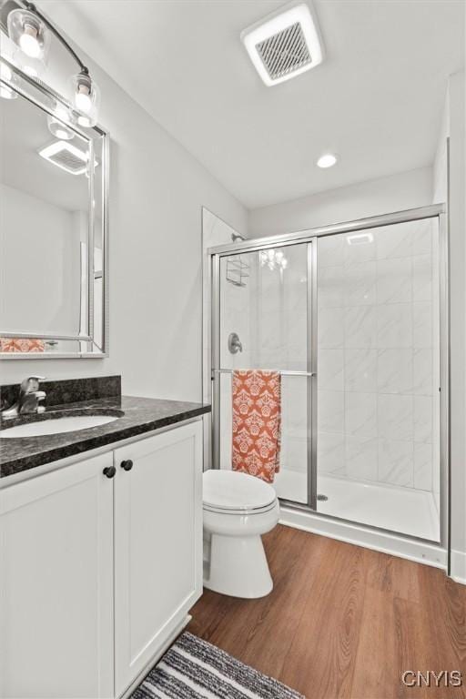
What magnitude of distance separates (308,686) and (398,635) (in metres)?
0.43

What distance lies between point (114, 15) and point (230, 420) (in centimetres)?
213

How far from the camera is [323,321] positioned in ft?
8.85

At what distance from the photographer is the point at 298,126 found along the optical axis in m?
1.94

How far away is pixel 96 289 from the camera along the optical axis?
4.84 feet

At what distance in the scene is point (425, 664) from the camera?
1133mm

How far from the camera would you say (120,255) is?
5.30 ft

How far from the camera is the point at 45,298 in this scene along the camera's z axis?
129cm

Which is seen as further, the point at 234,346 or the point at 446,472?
the point at 234,346

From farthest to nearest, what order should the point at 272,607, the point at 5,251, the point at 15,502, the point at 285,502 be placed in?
the point at 285,502
the point at 272,607
the point at 5,251
the point at 15,502

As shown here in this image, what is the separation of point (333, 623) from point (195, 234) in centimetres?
218

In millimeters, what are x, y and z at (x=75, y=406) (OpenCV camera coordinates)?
(-634, 228, 1319)

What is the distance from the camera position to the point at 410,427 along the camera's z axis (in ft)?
8.20

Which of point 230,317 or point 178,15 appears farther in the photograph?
point 230,317

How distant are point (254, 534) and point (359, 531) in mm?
782

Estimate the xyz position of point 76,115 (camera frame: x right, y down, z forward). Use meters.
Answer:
(-0.66, -0.98, 1.38)

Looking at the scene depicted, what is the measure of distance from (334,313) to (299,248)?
0.77 meters

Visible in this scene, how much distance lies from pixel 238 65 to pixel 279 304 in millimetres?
1378

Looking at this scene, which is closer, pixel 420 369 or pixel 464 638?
pixel 464 638

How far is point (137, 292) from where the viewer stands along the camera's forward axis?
1.72 m

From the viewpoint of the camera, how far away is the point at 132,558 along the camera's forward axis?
942mm

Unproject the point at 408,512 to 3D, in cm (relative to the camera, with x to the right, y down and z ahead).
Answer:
(114, 106, 213)

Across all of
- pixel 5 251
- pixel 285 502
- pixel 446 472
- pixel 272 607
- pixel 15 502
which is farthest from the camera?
pixel 285 502
